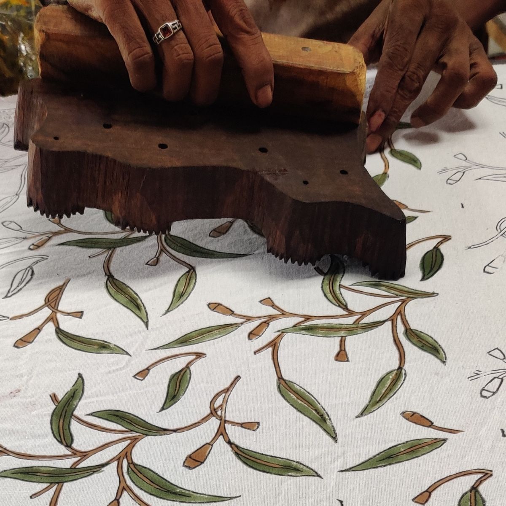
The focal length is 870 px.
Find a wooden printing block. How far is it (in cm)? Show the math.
Pixel: (209, 149)
Opposite edges: (17, 103), (403, 215)
Span in the image = √((403 − 17)² + (215 − 103)²) = 402 px
Real span ≈ 21.7 cm
Distance from the camera = focal length × real span ÷ span in the image = 870 × 21.7 ÷ 402 = 47.0 cm
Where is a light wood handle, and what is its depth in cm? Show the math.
Pixel: (293, 63)
Opposite edges: (37, 43), (364, 86)
Span in the image = √((364 − 37)² + (86 − 43)²) = 330 px
Real span ≈ 18.7 cm
Distance from the camera = focal length × real span ÷ span in the image = 870 × 18.7 ÷ 330 = 49.3 cm
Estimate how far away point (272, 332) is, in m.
0.435
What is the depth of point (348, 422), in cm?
39.4
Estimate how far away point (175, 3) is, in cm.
46.9
